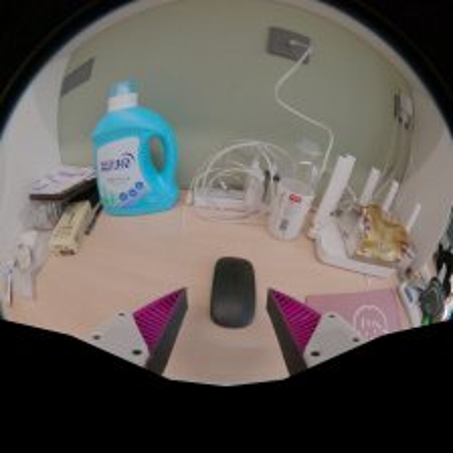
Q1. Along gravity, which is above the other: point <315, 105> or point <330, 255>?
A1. Point <315, 105>.

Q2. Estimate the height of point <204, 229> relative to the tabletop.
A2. 0.0 centimetres.

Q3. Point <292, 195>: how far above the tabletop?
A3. 10.1 centimetres.

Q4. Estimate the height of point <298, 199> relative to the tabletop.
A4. 9.8 centimetres.

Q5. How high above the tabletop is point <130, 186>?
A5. 7.1 centimetres.

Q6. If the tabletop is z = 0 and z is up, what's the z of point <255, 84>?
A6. 27.5 centimetres.

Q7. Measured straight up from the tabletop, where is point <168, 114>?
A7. 19.3 centimetres.

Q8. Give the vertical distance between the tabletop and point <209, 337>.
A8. 0.0 centimetres.

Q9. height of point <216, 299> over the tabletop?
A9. 2.8 centimetres.

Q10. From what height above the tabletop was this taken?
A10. 22.3 centimetres.

